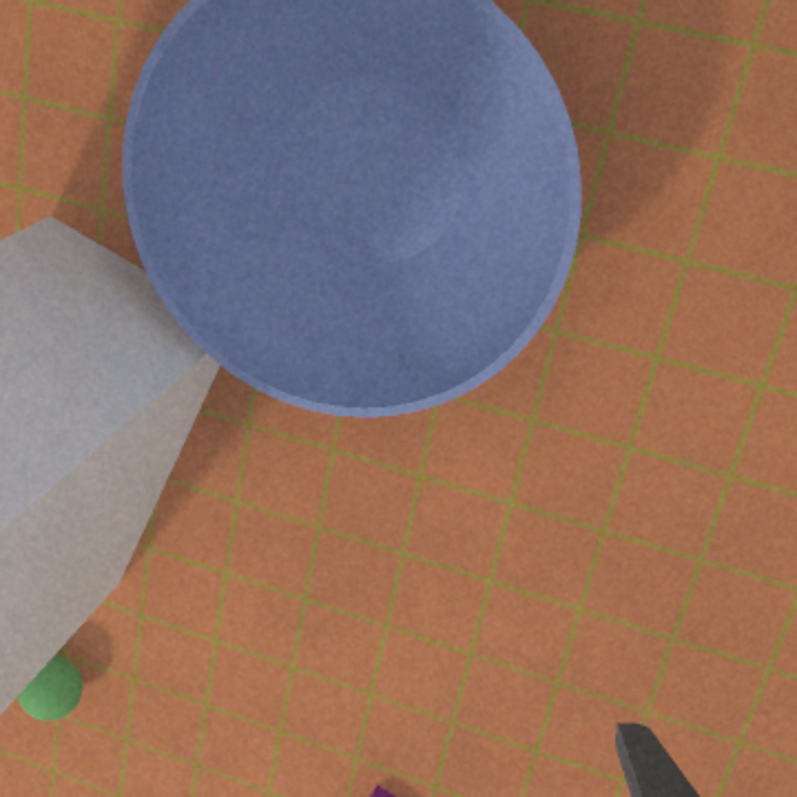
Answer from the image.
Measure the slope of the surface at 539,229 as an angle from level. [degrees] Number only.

46

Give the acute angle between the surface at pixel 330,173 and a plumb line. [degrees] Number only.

90

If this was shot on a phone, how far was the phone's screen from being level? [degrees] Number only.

27

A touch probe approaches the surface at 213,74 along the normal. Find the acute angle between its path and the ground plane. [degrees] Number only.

47

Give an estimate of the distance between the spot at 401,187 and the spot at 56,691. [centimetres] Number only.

29.8

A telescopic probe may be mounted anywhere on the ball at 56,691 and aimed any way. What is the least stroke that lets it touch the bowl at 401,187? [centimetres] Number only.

20.9

